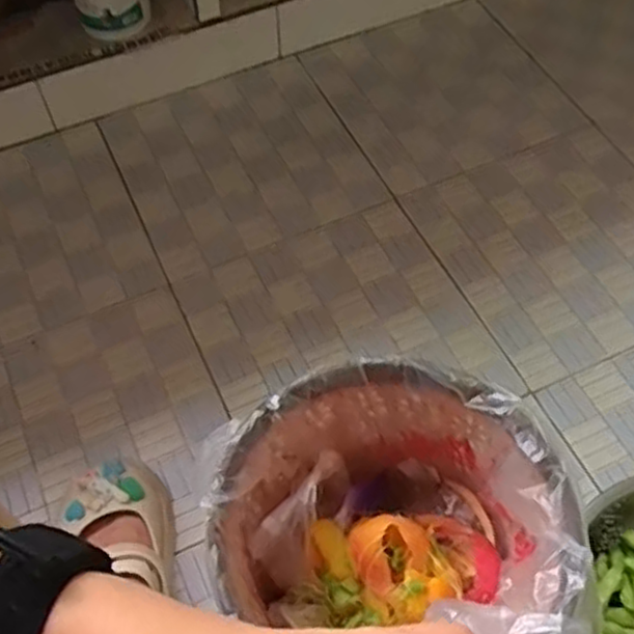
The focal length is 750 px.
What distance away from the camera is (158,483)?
725mm

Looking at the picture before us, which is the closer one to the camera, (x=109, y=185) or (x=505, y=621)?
(x=505, y=621)

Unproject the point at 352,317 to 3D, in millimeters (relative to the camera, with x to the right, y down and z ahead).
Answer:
(39, 0, 828)

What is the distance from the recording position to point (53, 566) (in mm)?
197

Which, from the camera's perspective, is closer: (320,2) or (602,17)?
(320,2)

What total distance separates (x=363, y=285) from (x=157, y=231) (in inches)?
10.53

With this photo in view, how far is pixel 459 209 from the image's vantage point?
93.4 centimetres

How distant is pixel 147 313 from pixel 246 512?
0.387 meters

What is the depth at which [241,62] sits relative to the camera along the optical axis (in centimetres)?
103.5

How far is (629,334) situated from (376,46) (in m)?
0.549

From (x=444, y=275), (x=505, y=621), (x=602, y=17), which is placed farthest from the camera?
(x=602, y=17)

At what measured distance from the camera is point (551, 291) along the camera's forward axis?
2.829ft

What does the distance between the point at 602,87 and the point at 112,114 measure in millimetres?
686

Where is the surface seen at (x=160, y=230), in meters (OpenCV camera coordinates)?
(-0.194, -0.106, 0.926)

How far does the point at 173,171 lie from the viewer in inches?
38.00

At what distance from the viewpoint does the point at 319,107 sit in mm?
1029

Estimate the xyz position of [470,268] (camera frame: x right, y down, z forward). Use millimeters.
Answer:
(179, -57, 881)

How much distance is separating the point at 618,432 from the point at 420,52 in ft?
2.020

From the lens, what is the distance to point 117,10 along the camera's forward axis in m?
0.921

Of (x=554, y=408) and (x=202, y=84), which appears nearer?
(x=554, y=408)

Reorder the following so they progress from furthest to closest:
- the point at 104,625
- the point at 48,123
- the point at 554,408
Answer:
the point at 48,123
the point at 554,408
the point at 104,625

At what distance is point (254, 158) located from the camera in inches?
38.15

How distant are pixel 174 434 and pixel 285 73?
558 mm
